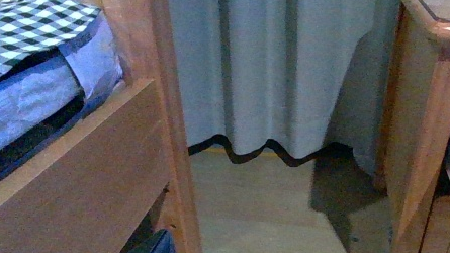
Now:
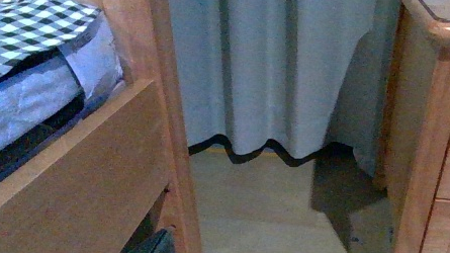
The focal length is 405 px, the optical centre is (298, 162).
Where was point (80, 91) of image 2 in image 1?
[80, 91]
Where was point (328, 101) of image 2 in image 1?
[327, 101]
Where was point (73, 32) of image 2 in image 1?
[72, 32]
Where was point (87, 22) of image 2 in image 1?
[87, 22]
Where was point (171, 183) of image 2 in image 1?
[171, 183]
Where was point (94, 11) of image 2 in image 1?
[94, 11]
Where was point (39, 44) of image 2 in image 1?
[39, 43]
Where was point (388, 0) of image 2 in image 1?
[388, 0]
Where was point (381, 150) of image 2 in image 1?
[381, 150]
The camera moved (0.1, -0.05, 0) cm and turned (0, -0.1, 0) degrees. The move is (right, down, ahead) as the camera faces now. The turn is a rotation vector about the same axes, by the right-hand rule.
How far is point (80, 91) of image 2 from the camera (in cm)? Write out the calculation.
Match in image 1: (80, 91)
Lens distortion: small
Corrected for the turn = (80, 91) rotated by (0, 0.1, 0) degrees = (81, 91)
Disparity in x = 81 - 80 = 1 px, too small to triangulate
Depth by eye ~ 40.6 cm
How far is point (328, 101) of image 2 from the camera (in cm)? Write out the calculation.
Match in image 1: (327, 101)
Lens distortion: small
Corrected for the turn = (327, 101) rotated by (0, 0.1, 0) degrees = (328, 101)
Disparity in x = 328 - 328 = 0 px, too small to triangulate
Depth by eye ~ 94.9 cm
